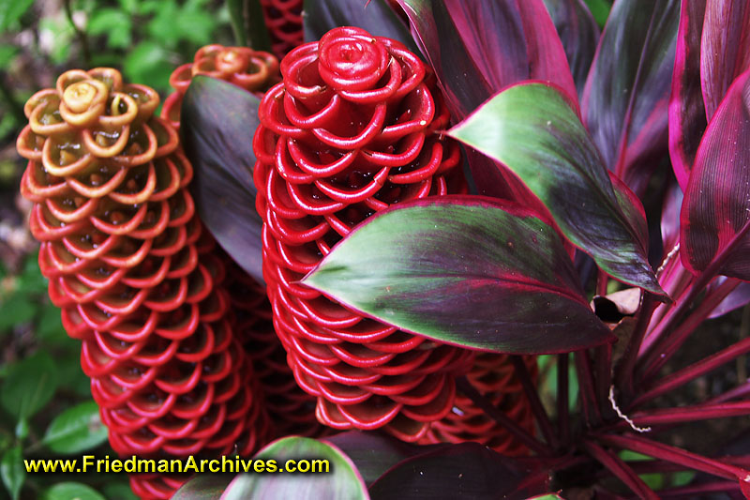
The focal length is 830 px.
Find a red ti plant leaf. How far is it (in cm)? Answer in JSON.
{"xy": [462, 278], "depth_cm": 33.8}
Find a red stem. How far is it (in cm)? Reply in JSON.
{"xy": [685, 328], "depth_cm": 44.5}
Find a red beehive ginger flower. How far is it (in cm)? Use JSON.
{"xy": [329, 190], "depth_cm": 34.5}
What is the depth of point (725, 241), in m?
0.373
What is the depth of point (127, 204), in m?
0.404
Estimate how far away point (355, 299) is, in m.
0.319
